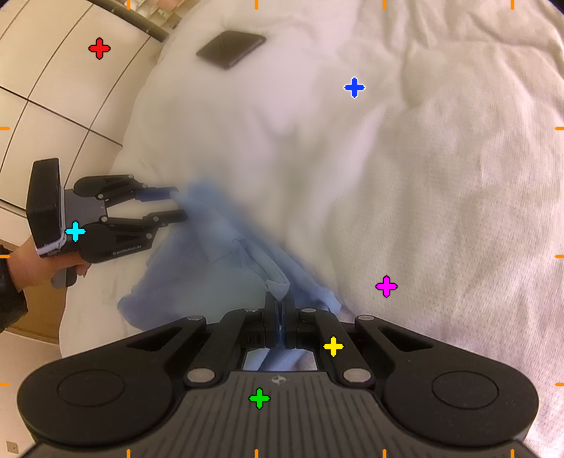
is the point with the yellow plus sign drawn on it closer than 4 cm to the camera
Nope.
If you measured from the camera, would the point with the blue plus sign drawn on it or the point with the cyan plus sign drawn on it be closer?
The point with the cyan plus sign drawn on it.
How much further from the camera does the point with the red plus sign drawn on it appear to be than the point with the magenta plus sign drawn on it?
Approximately 79.6 cm.
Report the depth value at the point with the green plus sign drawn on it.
Approximately 5.0 cm.
